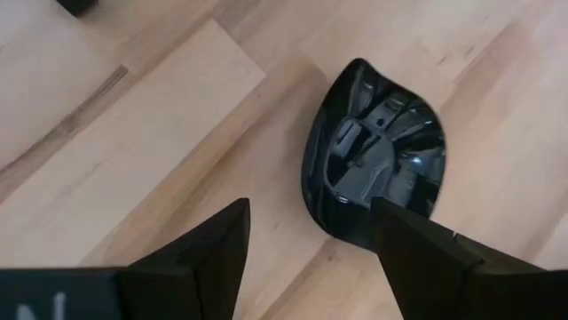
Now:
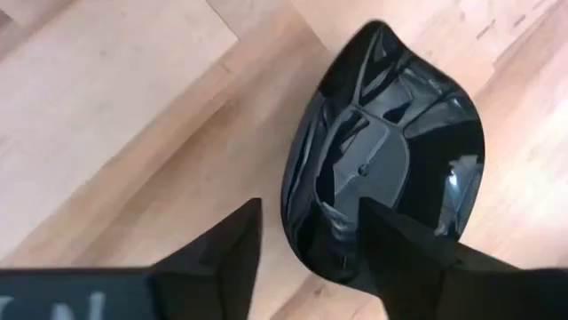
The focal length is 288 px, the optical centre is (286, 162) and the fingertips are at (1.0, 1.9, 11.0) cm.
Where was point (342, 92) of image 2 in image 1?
[338, 107]
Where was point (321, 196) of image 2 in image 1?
[331, 182]
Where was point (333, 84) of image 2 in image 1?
[332, 103]
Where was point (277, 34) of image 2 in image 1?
[291, 69]
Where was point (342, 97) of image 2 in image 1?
[339, 111]
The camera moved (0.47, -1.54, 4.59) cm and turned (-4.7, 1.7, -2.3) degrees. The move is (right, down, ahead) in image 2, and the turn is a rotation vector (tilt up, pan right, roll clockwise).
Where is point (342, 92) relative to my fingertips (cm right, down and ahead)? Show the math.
Same point in image 1: (338, 107)
Lens distortion: small
With the camera's turn undone = (338, 107) rotated by (4.7, -1.7, 2.3) degrees = (333, 84)
Disparity in x = 333 − 342 = -9 px, too small to triangulate
Depth ≈ 9.2 cm
Right of the camera = (x − centre x) × depth ÷ focal length = (342 − 286) × 9.2 ÷ 288 = 1.8 cm
Down from the camera = (y − centre y) × depth ÷ focal length = (92 − 162) × 9.2 ÷ 288 = -2.2 cm
Offset = (right, down, depth) − fingertips = (1.8, -2.2, 9.2) − (1.0, 1.9, 11.0) = (0.8, -4.1, -1.8) cm
Between the fingers? no
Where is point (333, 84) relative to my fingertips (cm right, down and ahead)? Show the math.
Same point in image 1: (332, 103)
Lens distortion: small
With the camera's turn undone = (332, 103) rotated by (4.7, -1.7, 2.3) degrees = (327, 80)
Disparity in x = 327 − 333 = -6 px, too small to triangulate
Depth ≈ 9.3 cm
Right of the camera = (x − centre x) × depth ÷ focal length = (333 − 286) × 9.3 ÷ 288 = 1.5 cm
Down from the camera = (y − centre y) × depth ÷ focal length = (84 − 162) × 9.3 ÷ 288 = -2.5 cm
Offset = (right, down, depth) − fingertips = (1.5, -2.5, 9.3) − (1.0, 1.9, 11.0) = (0.5, -4.4, -1.7) cm
Between the fingers? no
